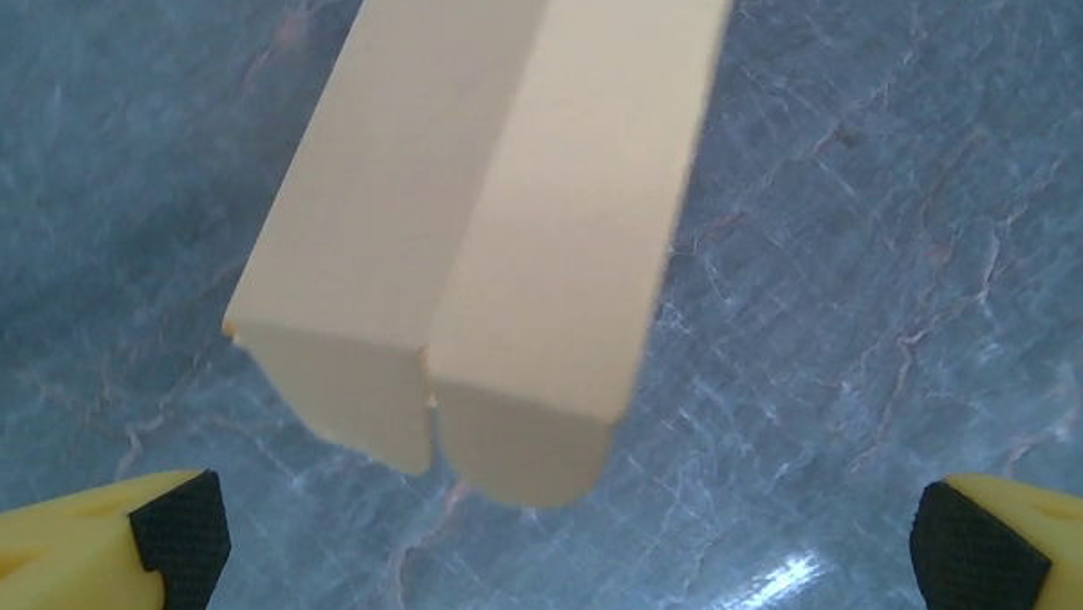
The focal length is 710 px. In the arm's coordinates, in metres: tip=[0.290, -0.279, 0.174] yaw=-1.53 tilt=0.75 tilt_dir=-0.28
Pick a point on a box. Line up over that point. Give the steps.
Box: pixel (520, 152)
Spot straight below the gripper: (515, 484)
Gap right in the picture ≈ -0.002 m
Gap up in the picture ≈ 0.061 m
Picture right, in the arm's axes = (cos(yaw), sin(yaw)) = (cos(-1.53), sin(-1.53)) = (0.041, -0.999)
Picture up, in the arm's axes = (-sin(yaw), cos(yaw)) = (0.999, 0.041)
Move = gap right × picture right + gap up × picture up = -0.002 × (0.041, -0.999) + 0.061 × (0.999, 0.041) = (0.061, 0.004) m
New position = tip + move = (0.290, -0.279) + (0.061, 0.004) = (0.351, -0.275) m
Length of the move = √(0.061² + 0.004²) = 0.061 m
Lined up to begin with (within 0.02 m)? 0.061 ≥ 0.02, so no
